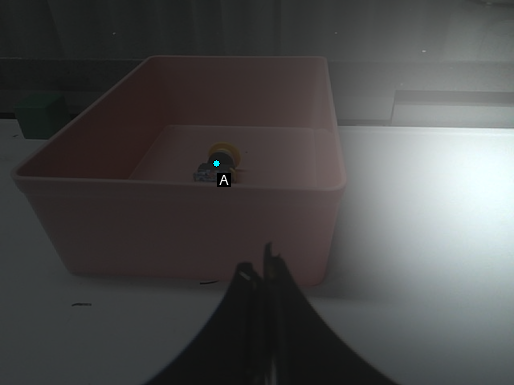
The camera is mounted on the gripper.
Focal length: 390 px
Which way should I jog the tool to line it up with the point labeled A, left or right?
Left.
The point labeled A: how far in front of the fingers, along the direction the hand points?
Looks like 31.6 cm.
